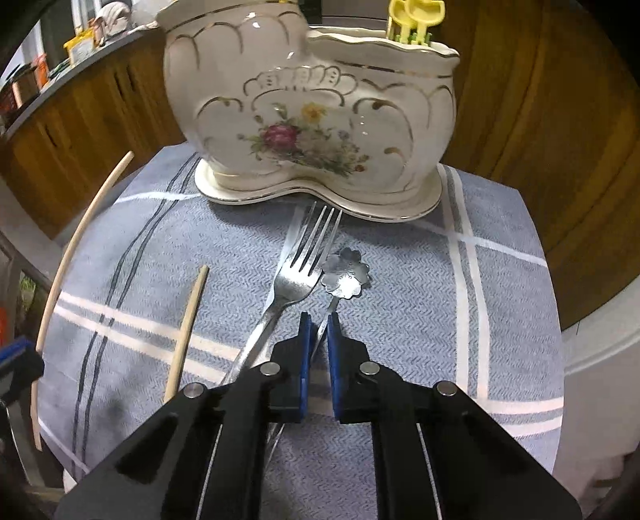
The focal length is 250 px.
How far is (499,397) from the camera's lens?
97 mm

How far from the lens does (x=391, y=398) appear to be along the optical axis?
6.5 centimetres

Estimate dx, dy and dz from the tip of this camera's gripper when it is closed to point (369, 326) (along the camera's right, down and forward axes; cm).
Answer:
(2.7, -0.2, -0.2)

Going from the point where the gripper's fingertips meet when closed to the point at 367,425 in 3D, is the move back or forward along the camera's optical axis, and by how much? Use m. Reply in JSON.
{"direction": "back", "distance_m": 0.030}

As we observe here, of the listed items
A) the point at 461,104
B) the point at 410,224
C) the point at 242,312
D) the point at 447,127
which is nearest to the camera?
the point at 447,127

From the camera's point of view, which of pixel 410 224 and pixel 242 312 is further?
pixel 410 224

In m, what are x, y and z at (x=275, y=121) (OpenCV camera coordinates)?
(-0.021, -0.070, 0.107)

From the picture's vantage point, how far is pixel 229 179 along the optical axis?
0.150 meters

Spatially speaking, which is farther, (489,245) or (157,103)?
(157,103)

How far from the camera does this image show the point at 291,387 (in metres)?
0.074

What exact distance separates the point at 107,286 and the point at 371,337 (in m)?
0.195

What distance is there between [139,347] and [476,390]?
201 mm

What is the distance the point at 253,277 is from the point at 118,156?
1.256 metres

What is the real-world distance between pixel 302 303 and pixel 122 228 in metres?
0.181

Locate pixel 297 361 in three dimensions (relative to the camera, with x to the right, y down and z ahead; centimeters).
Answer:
(-0.7, 3.7, 8.6)

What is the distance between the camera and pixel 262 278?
0.145 m

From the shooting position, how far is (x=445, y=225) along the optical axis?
163 millimetres

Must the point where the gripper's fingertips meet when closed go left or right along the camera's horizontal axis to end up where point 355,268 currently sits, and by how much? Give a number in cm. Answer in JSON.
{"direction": "right", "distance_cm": 2.2}

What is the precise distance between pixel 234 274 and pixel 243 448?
4.43 inches

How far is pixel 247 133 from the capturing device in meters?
0.112

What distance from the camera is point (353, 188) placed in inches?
5.26

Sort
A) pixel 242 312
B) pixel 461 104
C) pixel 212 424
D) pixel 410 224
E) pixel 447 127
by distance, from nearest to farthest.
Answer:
pixel 212 424
pixel 447 127
pixel 242 312
pixel 410 224
pixel 461 104

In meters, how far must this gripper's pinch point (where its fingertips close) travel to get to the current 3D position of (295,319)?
0.014

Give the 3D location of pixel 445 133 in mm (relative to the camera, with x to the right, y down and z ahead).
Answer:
(66, -66, 102)

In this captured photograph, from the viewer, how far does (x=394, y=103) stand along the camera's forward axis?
8.4cm

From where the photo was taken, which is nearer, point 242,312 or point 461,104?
point 242,312

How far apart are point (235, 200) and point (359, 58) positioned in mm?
112
